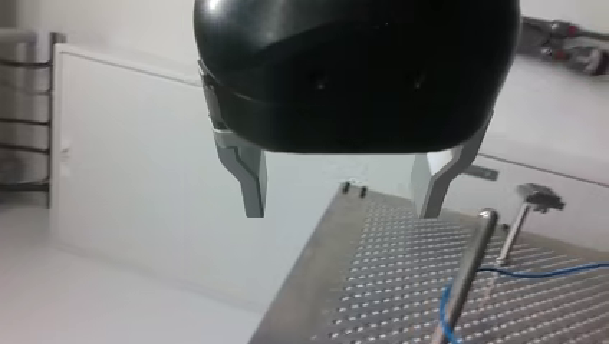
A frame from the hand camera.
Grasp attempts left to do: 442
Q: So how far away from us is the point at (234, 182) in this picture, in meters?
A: 1.33
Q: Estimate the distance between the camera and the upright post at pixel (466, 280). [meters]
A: 0.28
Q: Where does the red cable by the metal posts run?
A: The cable there is blue, not red
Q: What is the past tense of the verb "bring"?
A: The past tense of "bring" is "brought".
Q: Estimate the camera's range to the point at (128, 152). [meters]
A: 1.40
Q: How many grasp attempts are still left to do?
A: There are 442 grasp attempts left to do.
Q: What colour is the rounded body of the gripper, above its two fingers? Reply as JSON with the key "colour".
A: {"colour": "black"}
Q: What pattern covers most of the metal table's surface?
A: Rows of small holes
